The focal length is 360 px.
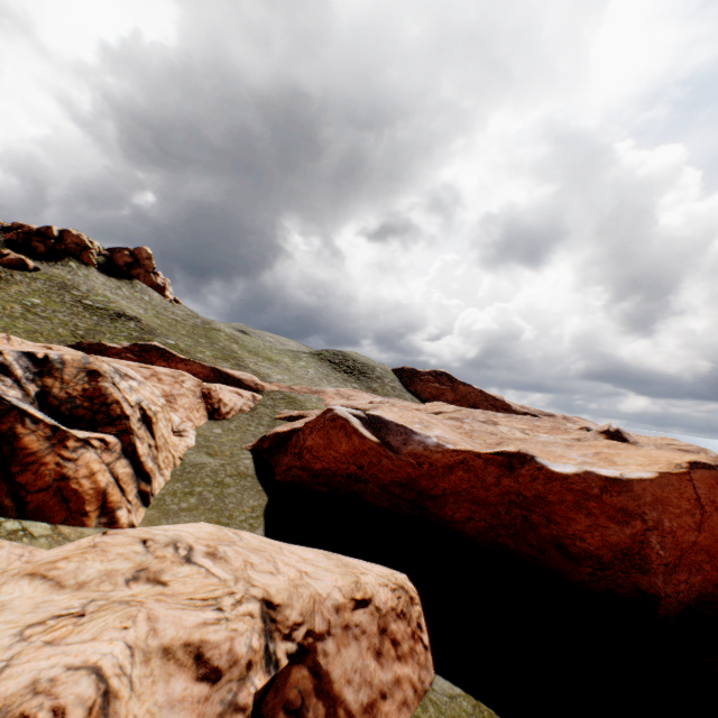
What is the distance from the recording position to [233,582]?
1053 cm

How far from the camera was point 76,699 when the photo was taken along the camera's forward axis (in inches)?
240

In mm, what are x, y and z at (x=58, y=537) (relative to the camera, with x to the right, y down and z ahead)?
(-10612, 6328, 12695)

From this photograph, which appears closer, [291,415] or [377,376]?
[291,415]

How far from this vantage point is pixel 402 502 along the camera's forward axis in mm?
22344

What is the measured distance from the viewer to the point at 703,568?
61.9 feet

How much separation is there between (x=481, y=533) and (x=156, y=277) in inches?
2786

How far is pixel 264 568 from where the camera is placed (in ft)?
38.3

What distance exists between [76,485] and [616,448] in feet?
96.4

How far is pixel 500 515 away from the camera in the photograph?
67.8 feet

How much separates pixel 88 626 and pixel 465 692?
1211 centimetres

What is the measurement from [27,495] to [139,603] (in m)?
7.92

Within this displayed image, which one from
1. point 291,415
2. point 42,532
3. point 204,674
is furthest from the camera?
point 291,415

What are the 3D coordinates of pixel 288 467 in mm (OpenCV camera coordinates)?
(-4480, 6917, 22938)

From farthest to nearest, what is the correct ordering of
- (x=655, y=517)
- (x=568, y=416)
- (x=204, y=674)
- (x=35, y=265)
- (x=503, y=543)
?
(x=568, y=416)
(x=35, y=265)
(x=503, y=543)
(x=655, y=517)
(x=204, y=674)

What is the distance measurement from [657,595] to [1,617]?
86.7 ft

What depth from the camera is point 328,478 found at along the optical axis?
2252cm

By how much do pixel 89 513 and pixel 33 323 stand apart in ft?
105

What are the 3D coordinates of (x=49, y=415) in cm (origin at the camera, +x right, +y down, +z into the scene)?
(-1334, 244, 1549)

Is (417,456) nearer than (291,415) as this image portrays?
Yes

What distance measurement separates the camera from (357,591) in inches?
497

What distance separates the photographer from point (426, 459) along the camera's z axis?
2038 cm

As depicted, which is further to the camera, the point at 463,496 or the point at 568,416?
the point at 568,416
